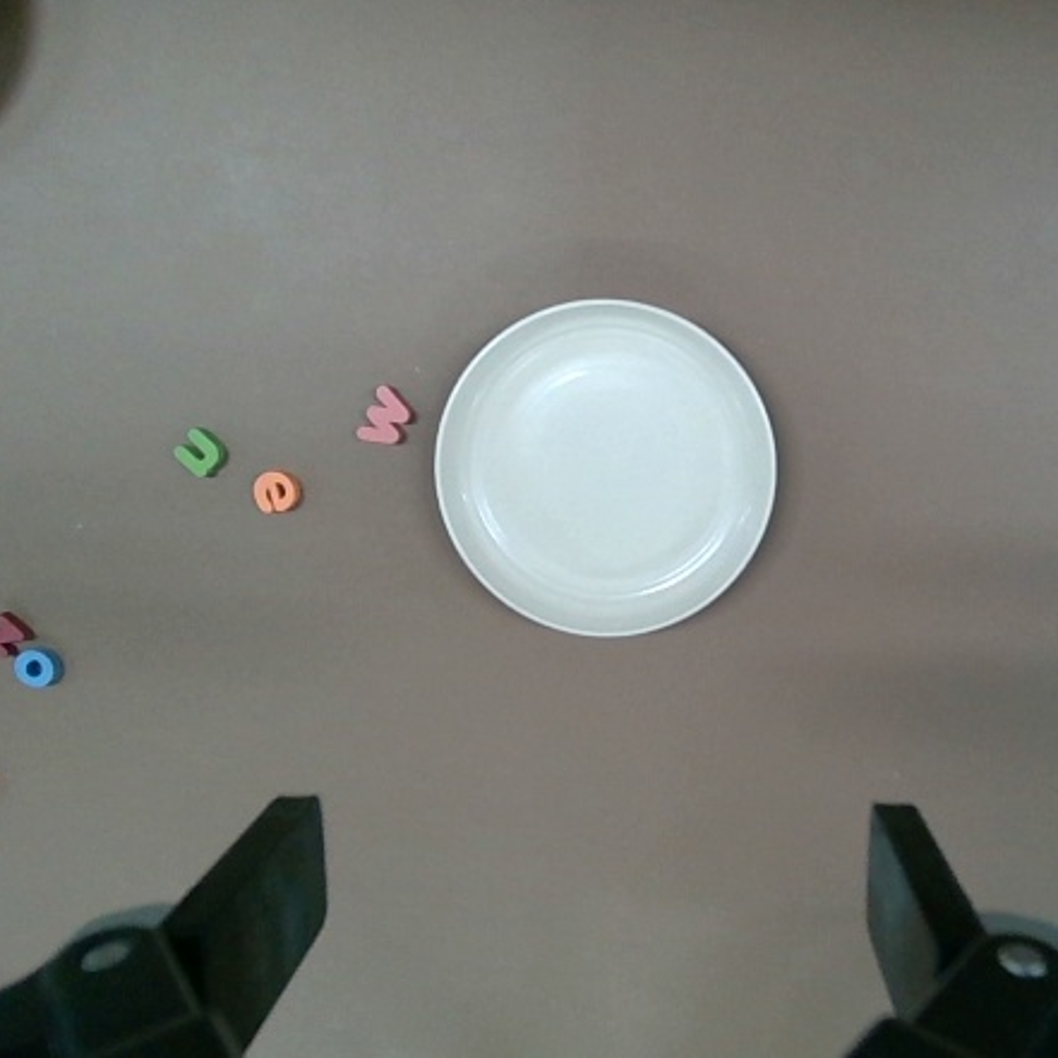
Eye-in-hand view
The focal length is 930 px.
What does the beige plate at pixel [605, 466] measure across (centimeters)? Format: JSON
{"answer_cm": 20.4}
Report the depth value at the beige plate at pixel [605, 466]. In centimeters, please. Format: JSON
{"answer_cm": 56.0}
